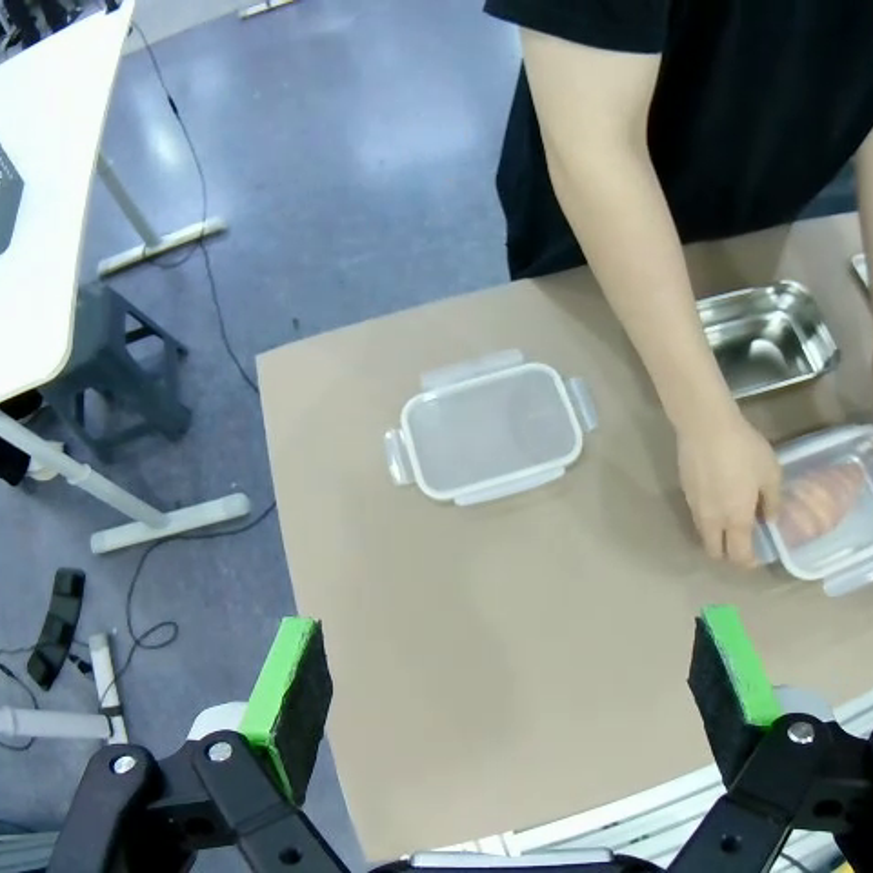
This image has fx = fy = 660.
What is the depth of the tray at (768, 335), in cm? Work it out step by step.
Physical size ≈ 12.3 cm
Opposite edges: (756, 287), (783, 386)
Size in the image = √((783 - 756)² + (386 - 287)²) = 103 px
Depth = focal length · physical size / size in the image = 660 · 12.3 / 103 = 78.8 cm
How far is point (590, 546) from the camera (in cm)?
68.2
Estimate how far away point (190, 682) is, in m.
1.470
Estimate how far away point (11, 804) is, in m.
1.298
